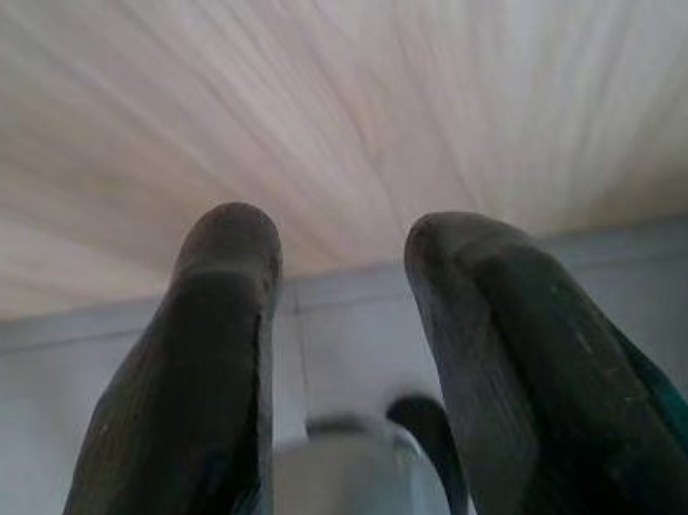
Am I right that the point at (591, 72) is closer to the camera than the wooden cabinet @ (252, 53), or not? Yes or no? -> no
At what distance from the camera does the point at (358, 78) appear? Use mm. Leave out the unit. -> 258
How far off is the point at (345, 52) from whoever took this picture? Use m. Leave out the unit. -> 0.239
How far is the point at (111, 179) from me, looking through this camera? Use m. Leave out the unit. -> 0.323
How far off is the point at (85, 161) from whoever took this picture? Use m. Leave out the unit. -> 0.301
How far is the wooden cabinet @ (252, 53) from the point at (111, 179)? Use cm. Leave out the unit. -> 12.7
